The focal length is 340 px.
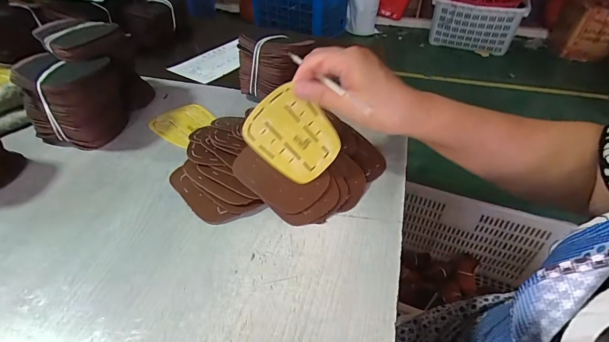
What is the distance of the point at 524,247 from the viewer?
102.9 centimetres

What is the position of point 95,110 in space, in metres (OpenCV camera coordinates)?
(-0.239, -0.070, 0.390)

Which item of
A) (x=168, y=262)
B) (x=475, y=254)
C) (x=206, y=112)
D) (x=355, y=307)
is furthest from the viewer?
(x=475, y=254)

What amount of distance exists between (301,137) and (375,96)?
0.084 m

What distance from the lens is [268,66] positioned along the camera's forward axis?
1.467ft

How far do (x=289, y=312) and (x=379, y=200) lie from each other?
14.7 cm

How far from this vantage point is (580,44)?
2193 mm

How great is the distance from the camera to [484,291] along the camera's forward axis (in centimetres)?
108.4

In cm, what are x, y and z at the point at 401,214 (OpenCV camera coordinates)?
(9.5, 4.3, 33.6)

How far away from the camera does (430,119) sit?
0.317 meters

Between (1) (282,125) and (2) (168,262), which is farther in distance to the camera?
(1) (282,125)

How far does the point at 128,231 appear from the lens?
0.317m

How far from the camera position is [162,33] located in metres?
0.664

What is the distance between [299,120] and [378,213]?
0.122 m

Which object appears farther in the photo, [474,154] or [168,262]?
[474,154]

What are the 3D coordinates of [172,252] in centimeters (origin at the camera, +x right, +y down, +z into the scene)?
(-11.7, 7.2, 30.2)

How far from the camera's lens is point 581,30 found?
213.0 cm

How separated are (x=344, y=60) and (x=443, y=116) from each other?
10.8 cm

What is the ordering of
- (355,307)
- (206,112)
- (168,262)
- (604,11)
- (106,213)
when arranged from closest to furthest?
(355,307), (168,262), (106,213), (206,112), (604,11)

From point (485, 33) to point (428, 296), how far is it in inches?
79.38

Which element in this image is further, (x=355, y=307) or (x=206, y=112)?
(x=206, y=112)

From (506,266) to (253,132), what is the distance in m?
1.107

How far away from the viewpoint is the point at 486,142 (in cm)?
33.1
